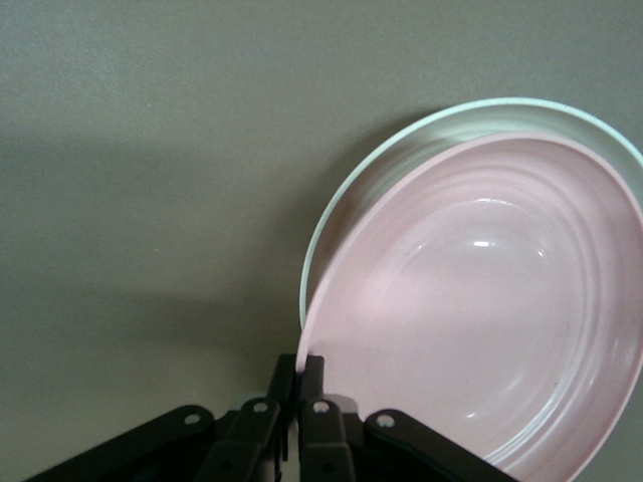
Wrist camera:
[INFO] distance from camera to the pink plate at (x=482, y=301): 0.207 m
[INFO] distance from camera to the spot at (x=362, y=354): 0.197 m
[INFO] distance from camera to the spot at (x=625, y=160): 0.199 m
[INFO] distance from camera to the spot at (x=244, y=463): 0.088 m
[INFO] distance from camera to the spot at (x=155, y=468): 0.097 m
